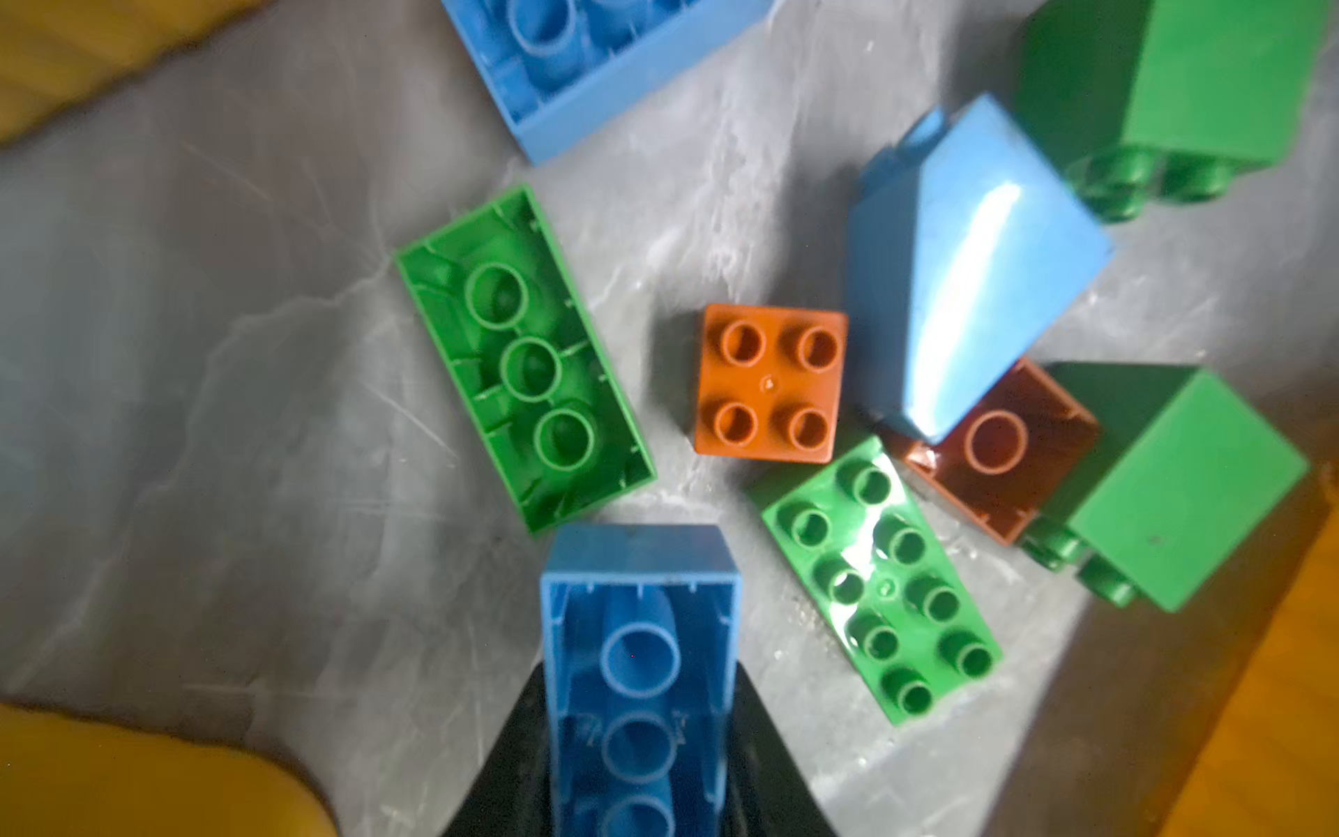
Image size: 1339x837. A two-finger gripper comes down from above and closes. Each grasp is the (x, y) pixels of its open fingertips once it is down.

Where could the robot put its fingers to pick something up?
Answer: [[451, 414], [646, 315]]

